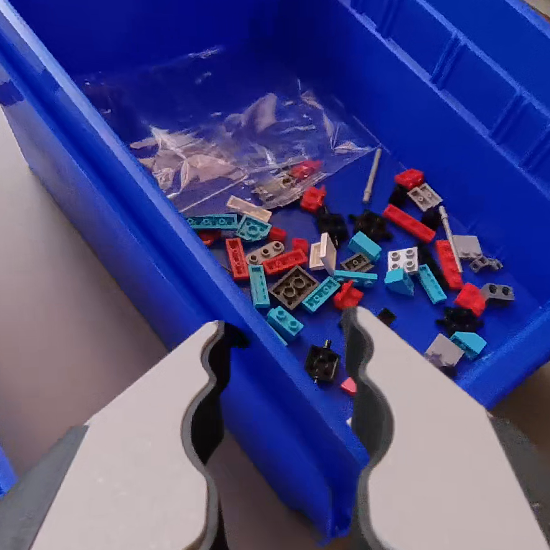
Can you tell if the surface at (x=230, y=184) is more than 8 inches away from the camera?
yes

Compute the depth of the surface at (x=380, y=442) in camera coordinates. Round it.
Roughly 4 inches.

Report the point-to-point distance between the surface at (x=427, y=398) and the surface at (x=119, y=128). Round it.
11 inches or so.

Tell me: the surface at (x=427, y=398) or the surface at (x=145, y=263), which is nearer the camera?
It looks like the surface at (x=427, y=398) is nearer.

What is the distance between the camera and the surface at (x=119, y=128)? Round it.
Roughly 13 inches from the viewpoint.

